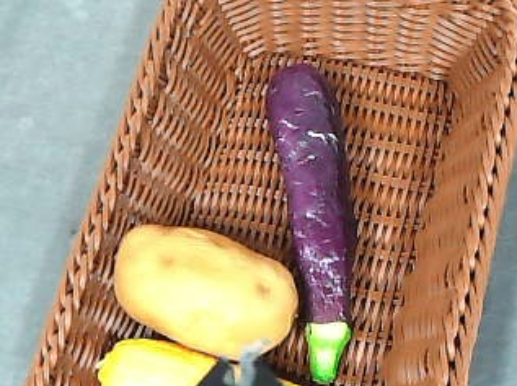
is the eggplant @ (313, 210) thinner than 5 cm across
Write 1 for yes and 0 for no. 1
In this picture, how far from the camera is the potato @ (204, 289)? 34.2 cm
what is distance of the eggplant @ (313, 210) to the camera 37.1 cm
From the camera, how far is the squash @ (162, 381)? 34.8 cm
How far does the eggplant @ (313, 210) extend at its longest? 15.6 cm
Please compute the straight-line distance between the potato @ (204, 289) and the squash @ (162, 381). 4.9 cm
